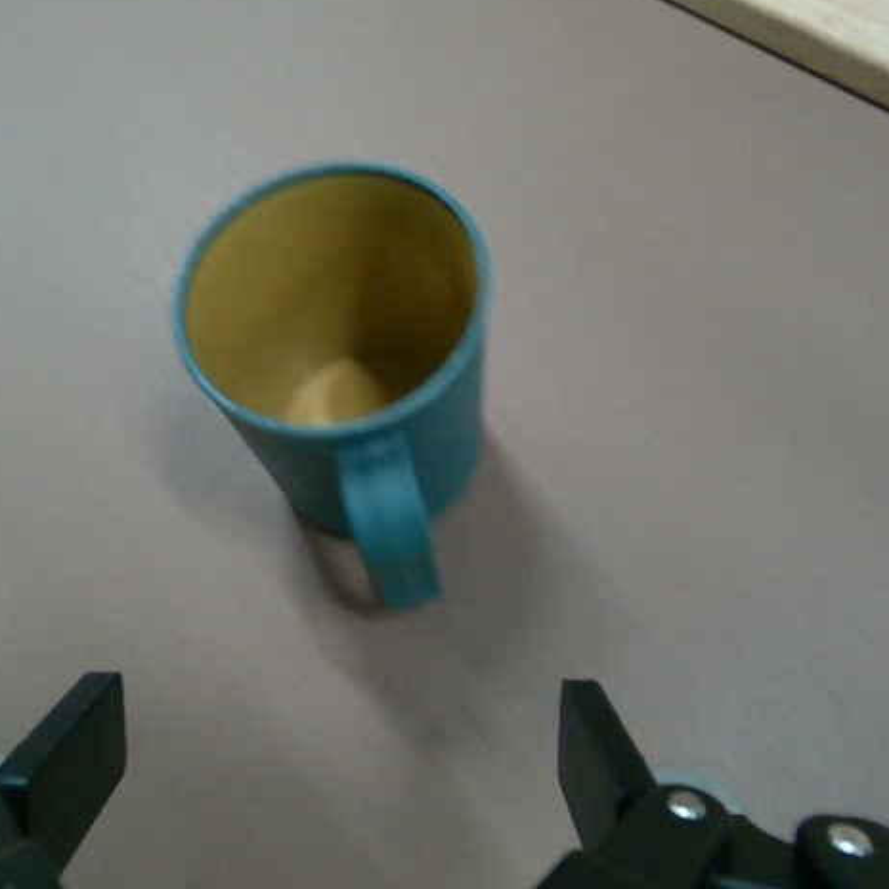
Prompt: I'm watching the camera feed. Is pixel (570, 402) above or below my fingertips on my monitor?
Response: In the photo, pixel (570, 402) is above the fingertips.

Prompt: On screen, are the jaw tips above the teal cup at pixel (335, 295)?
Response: No.

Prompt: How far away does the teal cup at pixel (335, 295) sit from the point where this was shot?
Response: Estimated at 0.249 m.

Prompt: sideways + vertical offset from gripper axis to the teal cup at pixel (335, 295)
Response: Go 0.008 m left and 0.102 m up.

